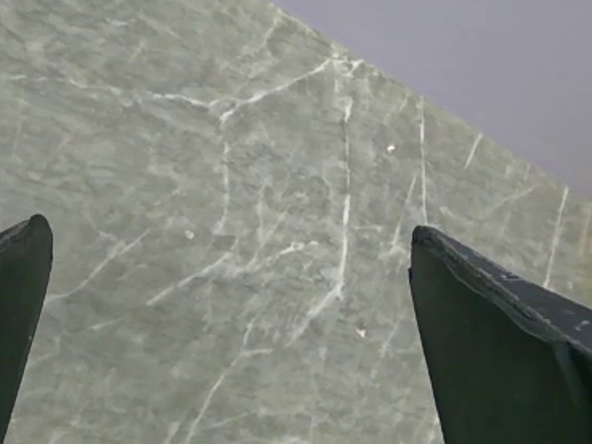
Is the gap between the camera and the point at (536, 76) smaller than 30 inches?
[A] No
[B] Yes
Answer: B
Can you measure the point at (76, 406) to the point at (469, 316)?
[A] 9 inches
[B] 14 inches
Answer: B
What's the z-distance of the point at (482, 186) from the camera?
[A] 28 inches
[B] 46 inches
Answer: A
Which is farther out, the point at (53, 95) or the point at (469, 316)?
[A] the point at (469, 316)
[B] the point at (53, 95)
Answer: B
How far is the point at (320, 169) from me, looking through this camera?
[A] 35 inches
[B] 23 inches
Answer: B
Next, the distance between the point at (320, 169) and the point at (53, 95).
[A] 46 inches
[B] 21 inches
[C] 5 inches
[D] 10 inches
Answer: D
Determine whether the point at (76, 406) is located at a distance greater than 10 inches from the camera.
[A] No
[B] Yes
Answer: B
